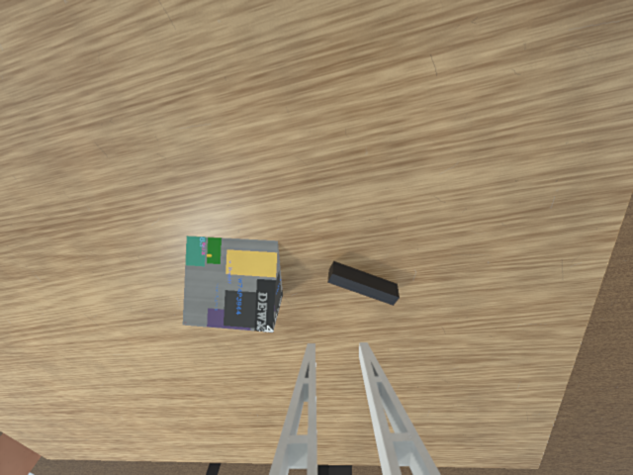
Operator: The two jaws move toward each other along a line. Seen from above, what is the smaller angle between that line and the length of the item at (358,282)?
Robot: 21°
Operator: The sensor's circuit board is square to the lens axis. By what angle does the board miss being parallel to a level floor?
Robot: 36°
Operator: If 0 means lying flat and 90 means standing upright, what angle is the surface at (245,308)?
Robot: 34°
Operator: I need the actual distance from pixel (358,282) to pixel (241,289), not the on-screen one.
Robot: 10.1 centimetres
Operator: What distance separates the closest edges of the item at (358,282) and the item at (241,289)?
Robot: 4.4 centimetres
